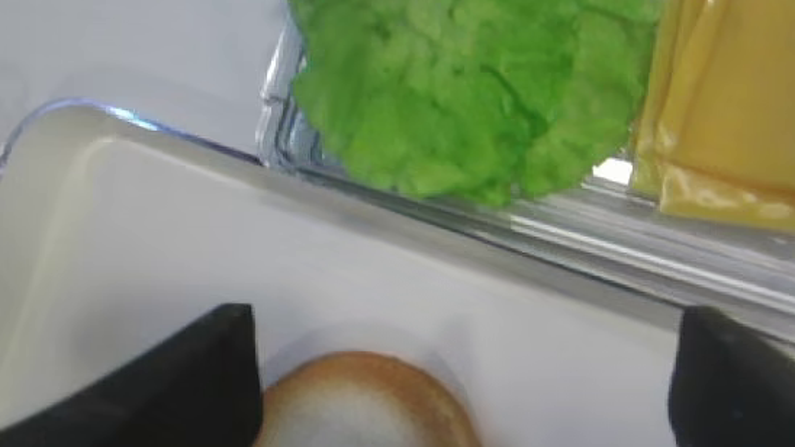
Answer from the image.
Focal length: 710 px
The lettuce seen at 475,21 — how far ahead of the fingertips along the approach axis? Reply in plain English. Moving straight along its axis, the tool tip reaches the level of the lettuce seen at 475,21 after 13.3 cm.
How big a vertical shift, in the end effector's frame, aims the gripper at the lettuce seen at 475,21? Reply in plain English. On the wrist cam picture, the lettuce seen at 475,21 is away from where the fingers aim, vertically, by 4.2 cm up.
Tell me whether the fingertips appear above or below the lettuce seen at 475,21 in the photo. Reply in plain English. The fingertips appear below the lettuce seen at 475,21 in the photo.
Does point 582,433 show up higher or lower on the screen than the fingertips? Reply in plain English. Point 582,433 is lower in the 2D image.
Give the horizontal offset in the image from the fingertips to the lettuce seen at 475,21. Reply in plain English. Lining my fingers up with the lettuce seen at 475,21 takes a sideways move of 0.4 cm to the right.
